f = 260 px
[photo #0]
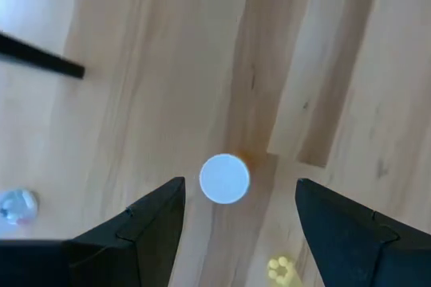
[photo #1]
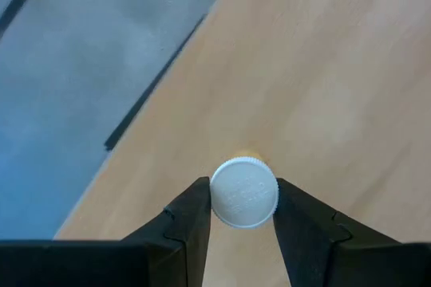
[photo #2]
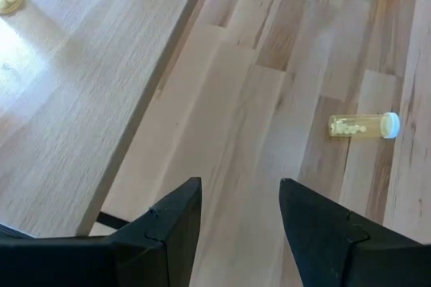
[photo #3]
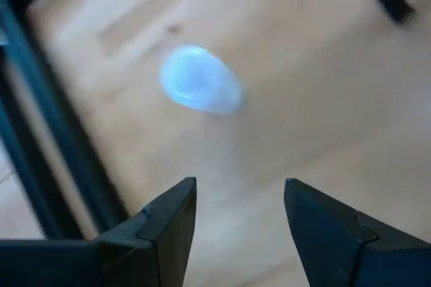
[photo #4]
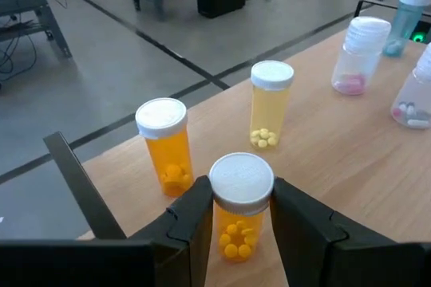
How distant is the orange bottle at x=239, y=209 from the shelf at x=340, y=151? 12.9 centimetres.
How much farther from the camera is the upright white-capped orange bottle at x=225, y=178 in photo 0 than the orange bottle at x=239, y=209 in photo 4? 4.3 centimetres.
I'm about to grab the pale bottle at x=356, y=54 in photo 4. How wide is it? 3.5 centimetres.
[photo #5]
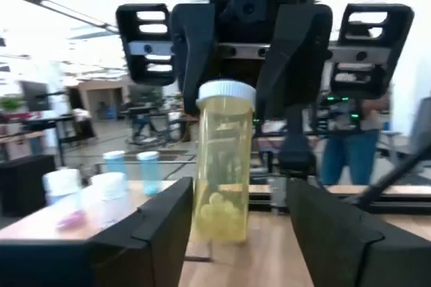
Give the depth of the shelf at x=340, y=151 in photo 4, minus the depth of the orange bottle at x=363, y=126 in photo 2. -8.6 centimetres.
